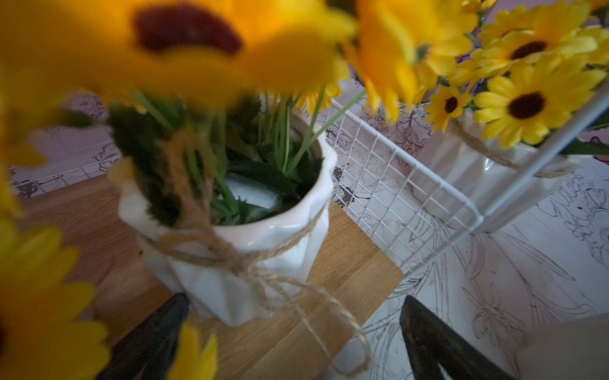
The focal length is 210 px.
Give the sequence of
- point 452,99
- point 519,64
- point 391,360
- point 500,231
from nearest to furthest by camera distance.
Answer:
1. point 519,64
2. point 391,360
3. point 452,99
4. point 500,231

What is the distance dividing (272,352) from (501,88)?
0.566 feet

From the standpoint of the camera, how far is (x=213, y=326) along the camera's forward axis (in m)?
0.116

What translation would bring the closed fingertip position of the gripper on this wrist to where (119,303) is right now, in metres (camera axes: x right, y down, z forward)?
(-0.096, 0.010, 0.021)

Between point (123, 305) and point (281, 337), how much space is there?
0.088 meters

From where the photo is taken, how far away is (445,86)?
0.160m

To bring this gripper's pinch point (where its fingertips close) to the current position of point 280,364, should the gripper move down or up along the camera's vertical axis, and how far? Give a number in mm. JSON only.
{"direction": "down", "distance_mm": 38}

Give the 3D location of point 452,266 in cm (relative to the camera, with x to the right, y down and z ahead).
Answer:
(12.4, 6.0, 16.9)

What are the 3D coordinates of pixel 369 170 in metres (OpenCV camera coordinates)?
(0.079, -0.015, 0.228)

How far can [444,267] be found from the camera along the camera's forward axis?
167 mm

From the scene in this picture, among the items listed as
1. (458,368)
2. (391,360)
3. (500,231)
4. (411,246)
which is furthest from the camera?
(500,231)

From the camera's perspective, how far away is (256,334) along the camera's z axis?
4.59 inches

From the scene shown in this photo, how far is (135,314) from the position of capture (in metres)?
0.115

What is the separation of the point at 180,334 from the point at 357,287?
10.5 cm

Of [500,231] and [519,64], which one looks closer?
[519,64]

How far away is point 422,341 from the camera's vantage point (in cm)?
8.3

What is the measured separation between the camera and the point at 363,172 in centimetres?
22.5

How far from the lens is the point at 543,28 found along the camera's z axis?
4.04 inches

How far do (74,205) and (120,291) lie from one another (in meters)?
0.078

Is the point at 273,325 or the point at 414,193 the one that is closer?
the point at 273,325

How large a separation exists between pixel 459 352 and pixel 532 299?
0.529ft

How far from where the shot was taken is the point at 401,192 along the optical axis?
21.3 centimetres

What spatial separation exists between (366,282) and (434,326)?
0.071 metres

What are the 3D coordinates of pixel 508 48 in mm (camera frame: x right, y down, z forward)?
(109, -66, 109)

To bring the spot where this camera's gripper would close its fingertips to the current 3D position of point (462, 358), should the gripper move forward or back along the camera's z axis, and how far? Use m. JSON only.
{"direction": "back", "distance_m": 0.031}

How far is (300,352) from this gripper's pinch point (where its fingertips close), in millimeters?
42

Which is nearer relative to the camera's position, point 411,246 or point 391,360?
point 391,360
